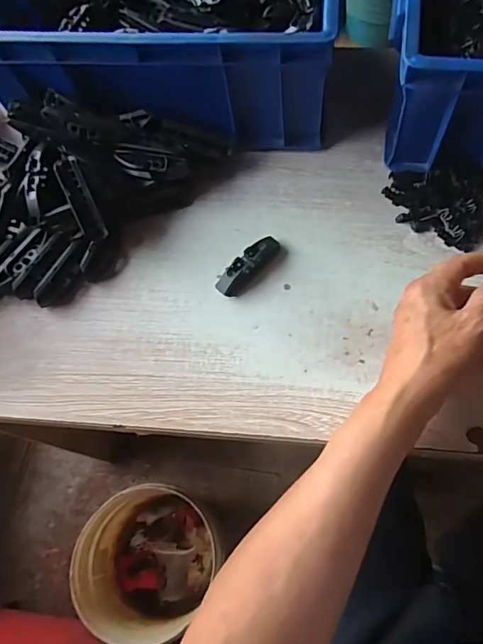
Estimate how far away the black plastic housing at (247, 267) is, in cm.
41.9
